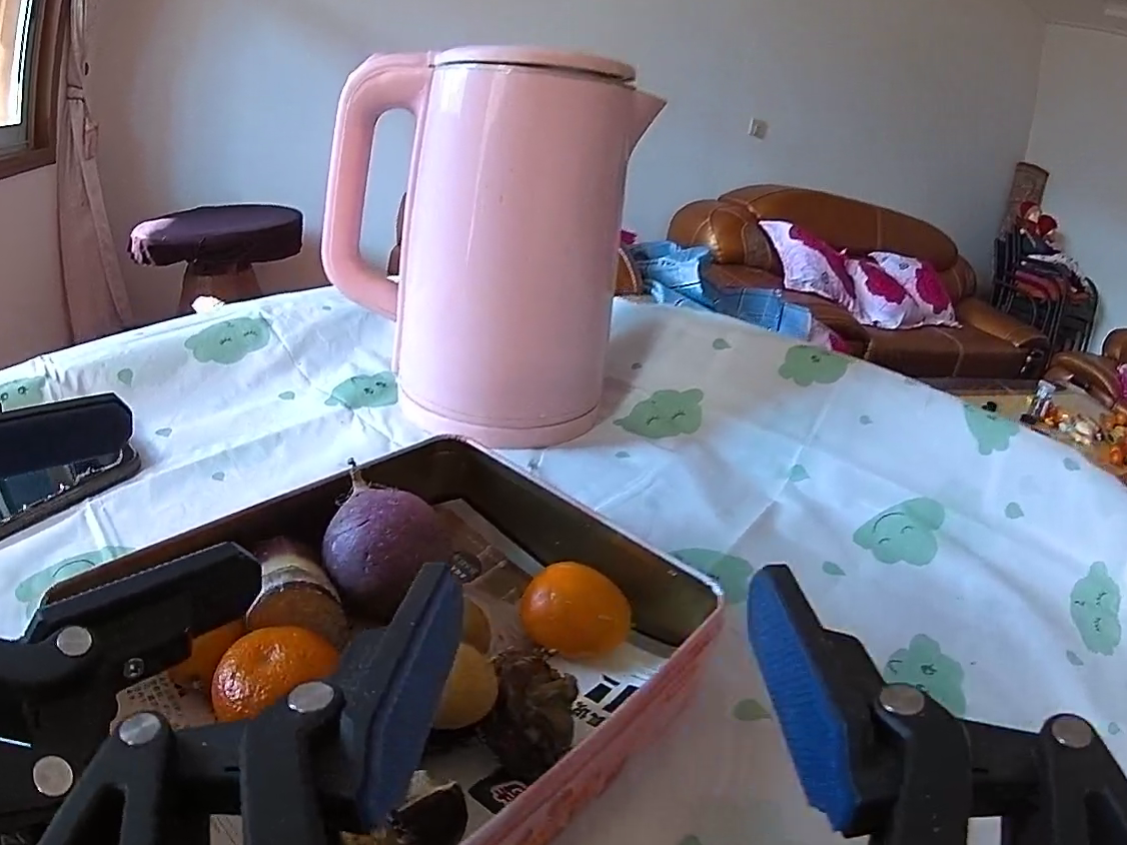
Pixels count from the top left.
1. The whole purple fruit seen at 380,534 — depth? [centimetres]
20.1 cm
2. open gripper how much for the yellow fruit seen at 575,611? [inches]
1.6 in
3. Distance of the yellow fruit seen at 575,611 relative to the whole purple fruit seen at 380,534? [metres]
0.074 m
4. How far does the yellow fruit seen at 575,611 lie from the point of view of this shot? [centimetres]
21.2 cm
